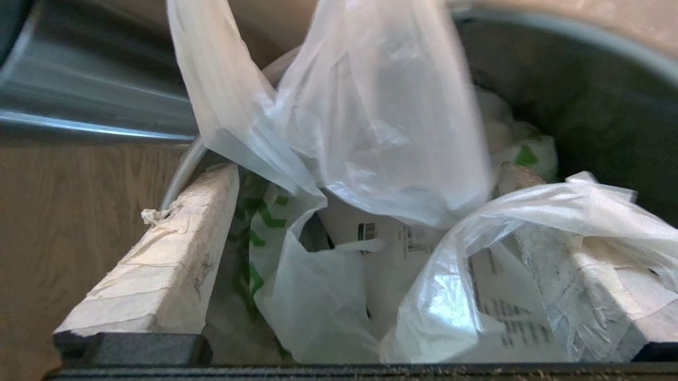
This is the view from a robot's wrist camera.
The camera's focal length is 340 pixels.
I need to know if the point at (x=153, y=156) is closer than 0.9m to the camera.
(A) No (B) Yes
B

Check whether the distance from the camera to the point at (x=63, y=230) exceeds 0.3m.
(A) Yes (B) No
A

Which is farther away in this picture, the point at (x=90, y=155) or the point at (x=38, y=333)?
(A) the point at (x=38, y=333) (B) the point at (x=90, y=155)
A

